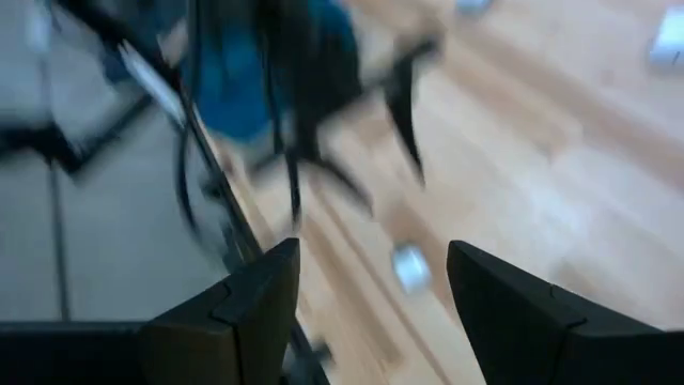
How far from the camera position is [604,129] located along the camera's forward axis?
34.1 centimetres

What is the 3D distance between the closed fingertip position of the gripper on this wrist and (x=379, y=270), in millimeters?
281

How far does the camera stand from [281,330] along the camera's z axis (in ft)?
0.278

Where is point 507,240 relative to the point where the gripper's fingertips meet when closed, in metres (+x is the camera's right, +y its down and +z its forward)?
(0.152, 0.026, 0.231)

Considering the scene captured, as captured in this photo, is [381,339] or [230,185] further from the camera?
[230,185]

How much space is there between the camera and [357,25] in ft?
1.769

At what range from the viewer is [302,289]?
409 mm

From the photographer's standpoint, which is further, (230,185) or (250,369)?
(230,185)

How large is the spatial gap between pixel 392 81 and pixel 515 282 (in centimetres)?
21.9

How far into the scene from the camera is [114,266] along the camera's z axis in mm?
1859

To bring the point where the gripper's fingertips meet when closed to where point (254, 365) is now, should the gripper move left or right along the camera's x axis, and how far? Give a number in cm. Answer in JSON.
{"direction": "left", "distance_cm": 2.8}

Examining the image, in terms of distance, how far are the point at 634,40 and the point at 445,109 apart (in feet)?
0.659

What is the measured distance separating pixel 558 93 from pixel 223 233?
438 millimetres

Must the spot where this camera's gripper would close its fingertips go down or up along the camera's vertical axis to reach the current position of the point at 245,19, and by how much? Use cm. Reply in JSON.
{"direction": "up", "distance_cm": 11.5}

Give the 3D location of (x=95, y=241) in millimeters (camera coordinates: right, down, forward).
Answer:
(-1444, 272, 2010)

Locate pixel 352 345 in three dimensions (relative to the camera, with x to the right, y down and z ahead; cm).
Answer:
(1.0, 15.9, 36.3)

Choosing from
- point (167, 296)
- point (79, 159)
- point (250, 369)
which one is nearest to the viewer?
point (250, 369)

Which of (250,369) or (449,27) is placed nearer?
(250,369)

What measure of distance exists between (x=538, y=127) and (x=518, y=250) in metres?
0.136

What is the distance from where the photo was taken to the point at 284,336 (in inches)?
3.49

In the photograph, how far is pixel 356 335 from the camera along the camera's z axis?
36.5cm

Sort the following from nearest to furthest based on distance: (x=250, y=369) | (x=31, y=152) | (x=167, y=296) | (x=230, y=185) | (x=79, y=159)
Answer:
(x=250, y=369) < (x=230, y=185) < (x=31, y=152) < (x=79, y=159) < (x=167, y=296)

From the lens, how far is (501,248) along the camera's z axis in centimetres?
34.0

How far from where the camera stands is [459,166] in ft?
1.274

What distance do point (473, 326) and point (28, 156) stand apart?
2.550 feet

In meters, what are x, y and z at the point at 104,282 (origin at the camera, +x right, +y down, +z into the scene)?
(-1.279, 0.474, 1.844)

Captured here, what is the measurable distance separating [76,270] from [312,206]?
2.183 meters
